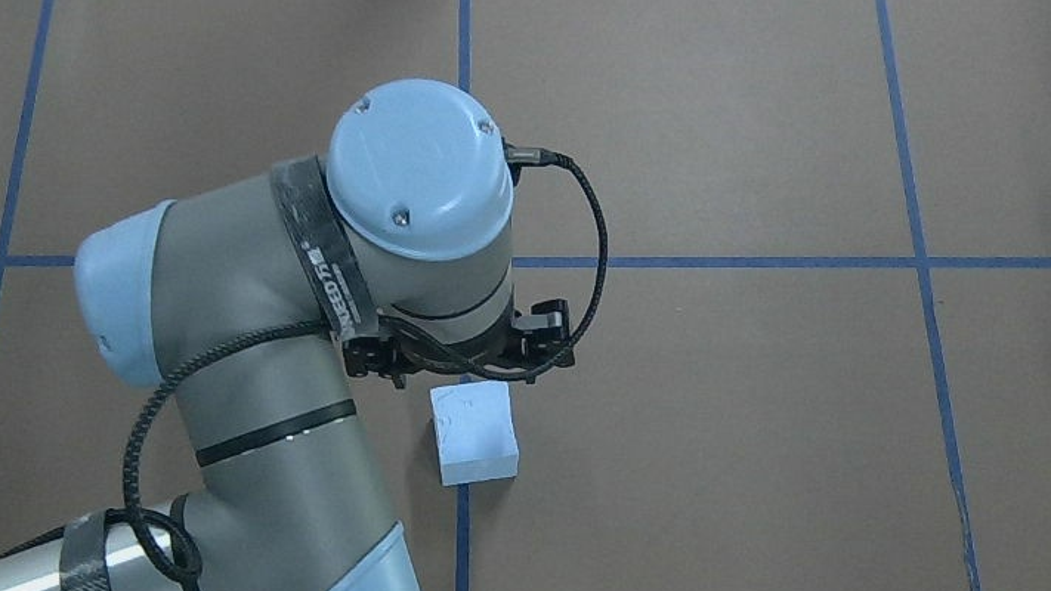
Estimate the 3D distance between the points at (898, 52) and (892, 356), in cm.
31.7
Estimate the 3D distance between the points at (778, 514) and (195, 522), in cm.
51.9
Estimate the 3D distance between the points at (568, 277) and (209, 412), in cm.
49.7
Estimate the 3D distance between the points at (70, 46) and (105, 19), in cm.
4.2
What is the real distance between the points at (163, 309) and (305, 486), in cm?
9.7
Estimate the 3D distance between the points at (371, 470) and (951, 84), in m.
0.772
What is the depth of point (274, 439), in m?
0.440
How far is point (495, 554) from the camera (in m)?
0.811
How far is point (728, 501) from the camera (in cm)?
82.5
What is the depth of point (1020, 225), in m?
0.919
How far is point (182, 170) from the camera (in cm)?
93.1
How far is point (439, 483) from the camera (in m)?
0.827
